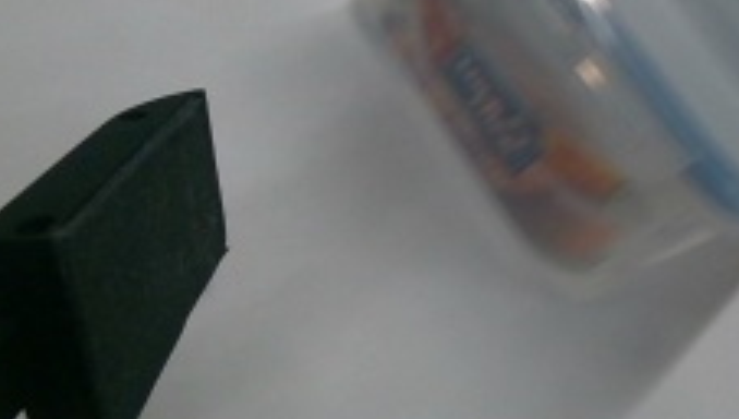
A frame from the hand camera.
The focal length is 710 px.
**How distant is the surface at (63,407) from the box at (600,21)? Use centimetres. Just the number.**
12.0

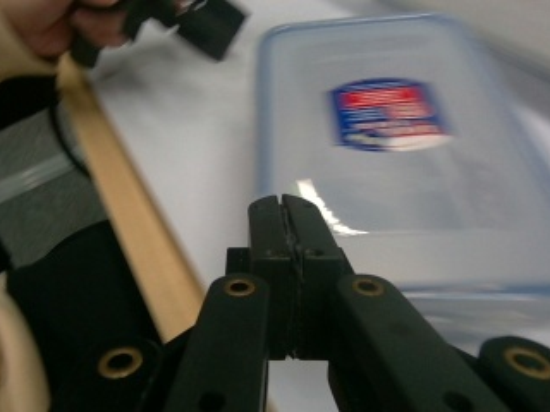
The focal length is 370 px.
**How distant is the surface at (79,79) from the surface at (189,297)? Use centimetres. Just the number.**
27.2

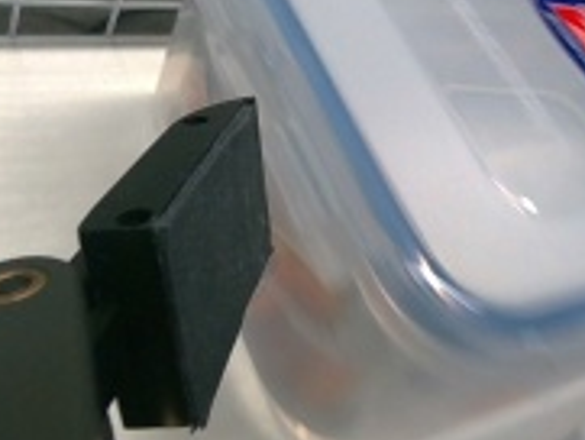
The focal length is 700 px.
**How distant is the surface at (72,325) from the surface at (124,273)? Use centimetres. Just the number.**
0.9

